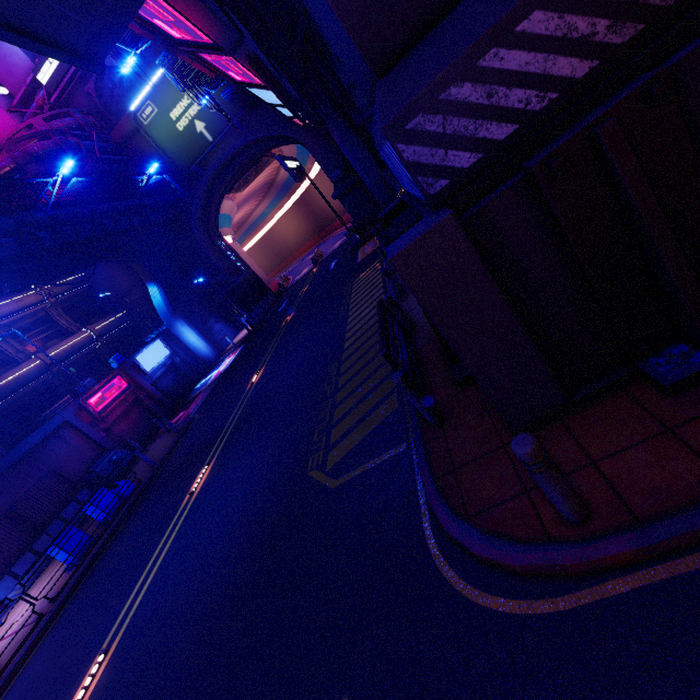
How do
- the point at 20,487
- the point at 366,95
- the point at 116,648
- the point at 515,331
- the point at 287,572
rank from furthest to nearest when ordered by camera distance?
the point at 20,487 > the point at 116,648 > the point at 287,572 > the point at 366,95 > the point at 515,331

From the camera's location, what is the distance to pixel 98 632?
8.00 metres

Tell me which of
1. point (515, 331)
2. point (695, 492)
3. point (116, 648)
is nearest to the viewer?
point (695, 492)

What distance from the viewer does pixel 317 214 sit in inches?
2250

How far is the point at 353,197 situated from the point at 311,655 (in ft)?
99.9

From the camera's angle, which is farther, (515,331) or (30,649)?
(30,649)

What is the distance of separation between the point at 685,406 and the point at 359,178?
2952cm

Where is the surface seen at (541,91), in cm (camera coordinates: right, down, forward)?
(174, -234, 317)

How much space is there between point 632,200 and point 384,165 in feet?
89.3

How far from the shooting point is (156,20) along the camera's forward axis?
27.5 ft

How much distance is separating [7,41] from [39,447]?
20.2 metres

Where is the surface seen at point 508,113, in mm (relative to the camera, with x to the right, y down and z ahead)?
(1470, -2203, 3256)

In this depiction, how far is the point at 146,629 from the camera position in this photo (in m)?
6.83

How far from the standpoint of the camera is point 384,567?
4371mm

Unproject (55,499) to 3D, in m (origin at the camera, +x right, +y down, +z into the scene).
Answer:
(-14.36, 7.27, 17.05)

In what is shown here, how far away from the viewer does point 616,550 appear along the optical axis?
2.84m

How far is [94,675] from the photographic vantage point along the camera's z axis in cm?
680

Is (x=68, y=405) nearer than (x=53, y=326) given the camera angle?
Yes

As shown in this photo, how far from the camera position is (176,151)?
28.5 m

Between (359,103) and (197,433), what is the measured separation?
24306mm

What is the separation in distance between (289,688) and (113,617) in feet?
22.0

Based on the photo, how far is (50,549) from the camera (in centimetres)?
1217

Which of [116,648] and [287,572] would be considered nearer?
[287,572]
